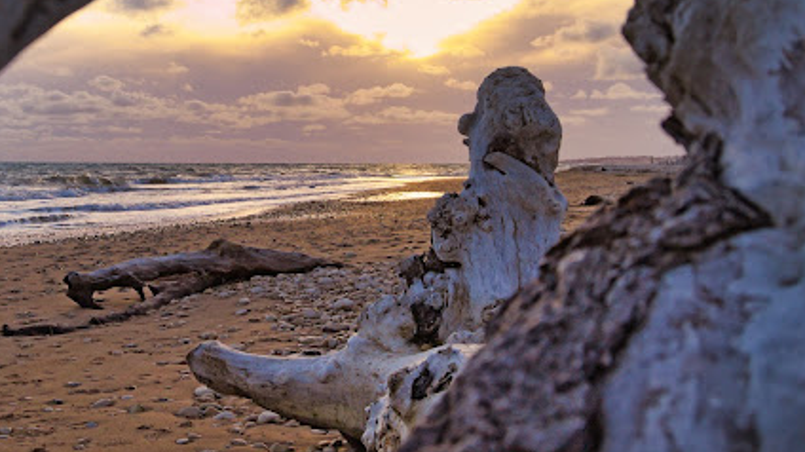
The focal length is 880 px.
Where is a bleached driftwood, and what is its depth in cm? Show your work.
Location: (435, 289)
Endpoints: (306, 422), (561, 130)
Size in the image = √((561 - 306)² + (422 - 130)²) = 388 px
Real size ≈ 90.0 cm
Distance = focal length × real size / size in the image = 880 × 90.0 / 388 = 204.1 cm
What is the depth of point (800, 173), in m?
1.272
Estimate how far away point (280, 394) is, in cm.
196.1
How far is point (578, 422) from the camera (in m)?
1.245
